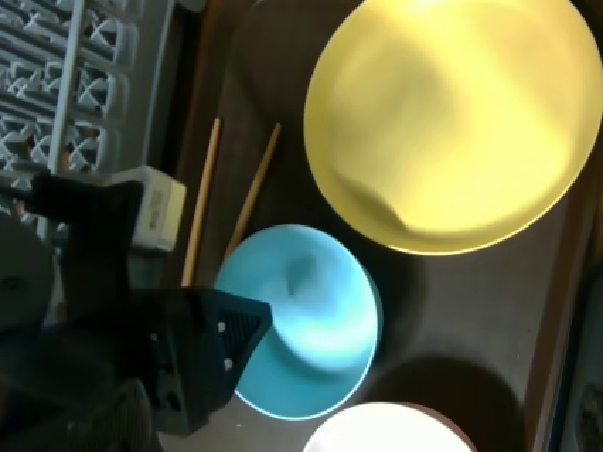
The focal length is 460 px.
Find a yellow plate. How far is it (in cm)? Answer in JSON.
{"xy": [453, 106], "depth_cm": 30.0}
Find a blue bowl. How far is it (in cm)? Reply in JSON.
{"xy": [290, 268], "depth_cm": 32.4}
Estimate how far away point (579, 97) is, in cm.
26.5
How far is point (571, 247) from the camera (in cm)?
26.9
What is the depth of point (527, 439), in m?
0.272
